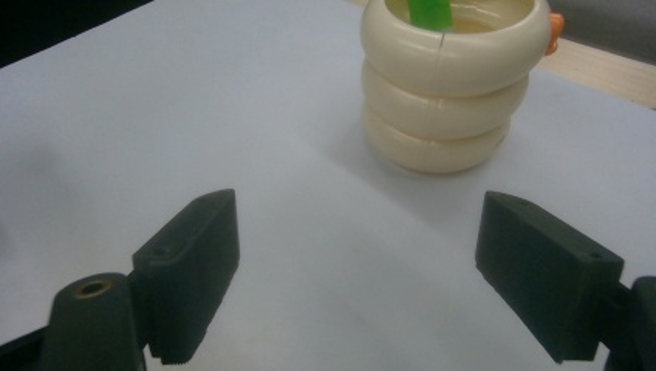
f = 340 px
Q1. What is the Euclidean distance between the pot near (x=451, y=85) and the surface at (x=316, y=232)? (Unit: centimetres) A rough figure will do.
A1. About 12 cm apart.

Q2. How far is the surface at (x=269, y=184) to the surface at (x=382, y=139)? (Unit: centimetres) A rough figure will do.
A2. Close to 9 cm.

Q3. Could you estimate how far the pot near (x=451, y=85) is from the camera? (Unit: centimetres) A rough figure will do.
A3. Estimated at 17 cm.

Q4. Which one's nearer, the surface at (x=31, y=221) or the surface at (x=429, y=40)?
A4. The surface at (x=429, y=40) is the nearer one.

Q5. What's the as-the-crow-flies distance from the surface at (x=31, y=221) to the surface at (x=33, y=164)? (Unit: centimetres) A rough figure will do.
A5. Around 6 cm, point to point.

